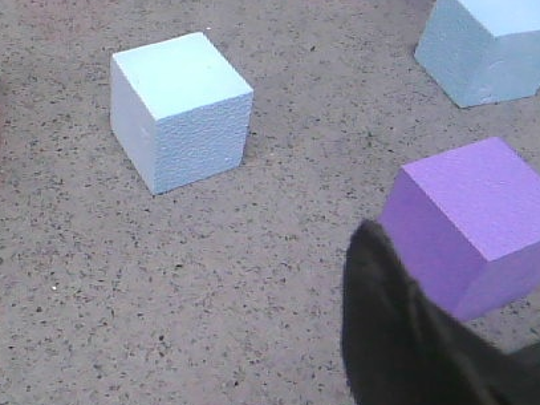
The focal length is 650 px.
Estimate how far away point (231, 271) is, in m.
0.336
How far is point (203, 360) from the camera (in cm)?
30.0
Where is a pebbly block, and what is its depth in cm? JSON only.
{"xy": [478, 226], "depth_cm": 28.9}
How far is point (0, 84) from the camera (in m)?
0.427
